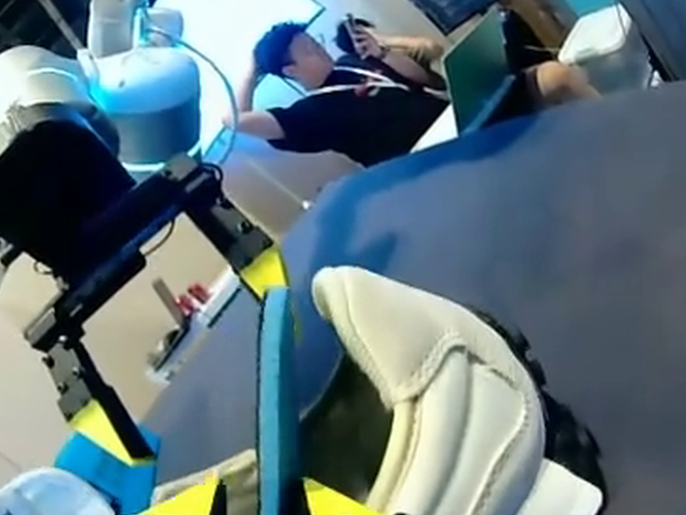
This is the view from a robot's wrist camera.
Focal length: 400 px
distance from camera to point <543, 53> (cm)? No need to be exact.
193 cm
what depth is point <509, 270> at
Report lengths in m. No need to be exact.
0.25 m
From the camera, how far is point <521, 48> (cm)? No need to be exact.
192 cm
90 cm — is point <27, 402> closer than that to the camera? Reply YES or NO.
NO
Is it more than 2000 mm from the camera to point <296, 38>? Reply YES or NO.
NO
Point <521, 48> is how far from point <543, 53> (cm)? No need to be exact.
16 cm
